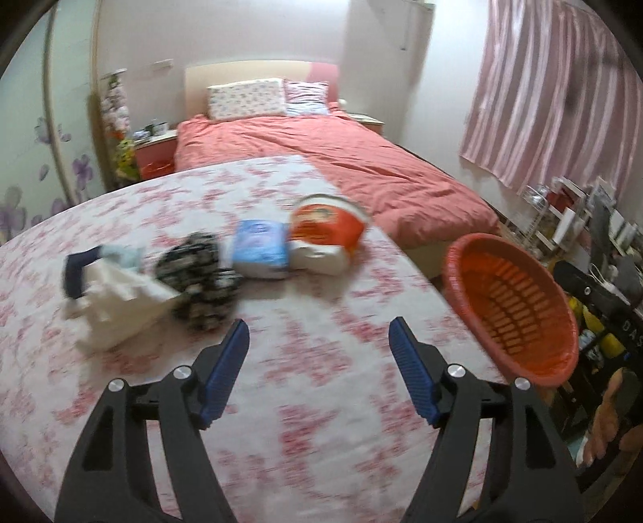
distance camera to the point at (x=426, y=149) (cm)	254.8
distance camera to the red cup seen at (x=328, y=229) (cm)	23.1
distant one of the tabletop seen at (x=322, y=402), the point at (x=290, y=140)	point at (x=290, y=140)
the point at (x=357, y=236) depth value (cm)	24.5
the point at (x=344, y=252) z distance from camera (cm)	22.3
